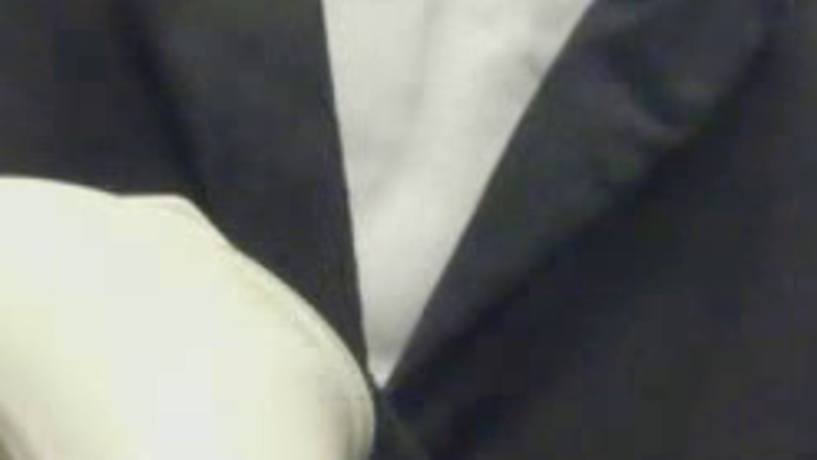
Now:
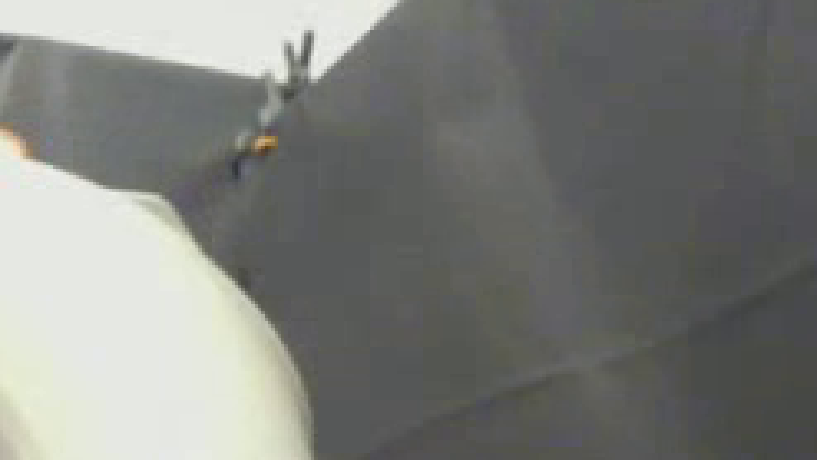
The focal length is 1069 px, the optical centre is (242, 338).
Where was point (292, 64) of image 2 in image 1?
out of view
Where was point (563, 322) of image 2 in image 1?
out of view
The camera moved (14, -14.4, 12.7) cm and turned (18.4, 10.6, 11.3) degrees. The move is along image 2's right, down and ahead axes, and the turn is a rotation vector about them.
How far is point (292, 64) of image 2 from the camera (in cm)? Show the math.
Match in image 1: out of view, so can't triangulate
Estimated depth ≈ 104.6 cm
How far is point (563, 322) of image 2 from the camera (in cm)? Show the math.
Match in image 1: out of view, so can't triangulate
Estimated depth ≈ 54.7 cm
